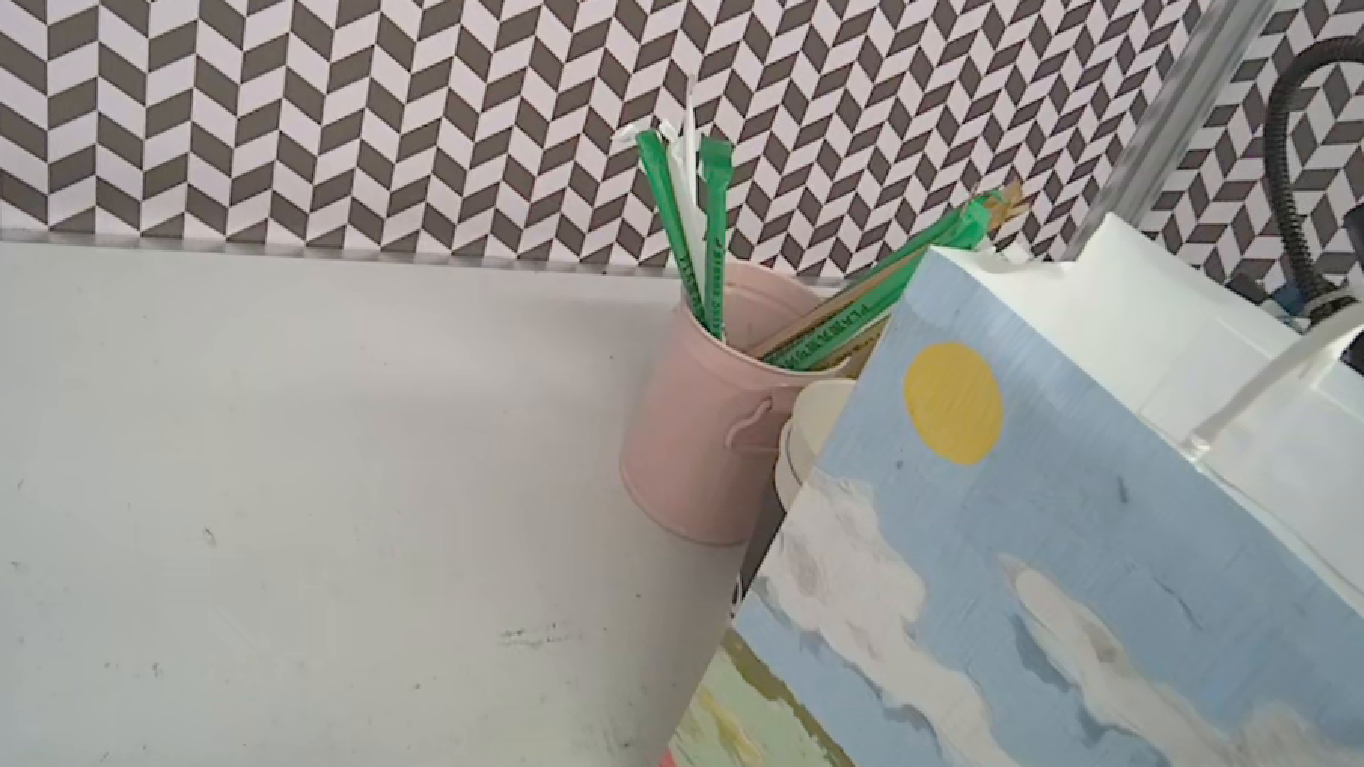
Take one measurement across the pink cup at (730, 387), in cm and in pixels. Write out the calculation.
Actual size ≈ 15.5 cm
Edge pixels: (671, 531), (779, 273)
Size in pixels = √((779 − 671)² + (531 − 273)²) = 280 px
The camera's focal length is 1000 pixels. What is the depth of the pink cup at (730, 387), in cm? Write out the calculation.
Distance from the camera = focal length × actual size ÷ size in pixels = 1000 × 15.5 ÷ 280 = 55.4 cm
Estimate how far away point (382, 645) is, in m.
0.441
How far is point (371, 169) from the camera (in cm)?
66.7
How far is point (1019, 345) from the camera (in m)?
0.251
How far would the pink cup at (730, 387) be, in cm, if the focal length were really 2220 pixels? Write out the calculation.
Distance from the camera = focal length × actual size ÷ size in pixels = 2220 × 15.5 ÷ 280 = 122.9 cm
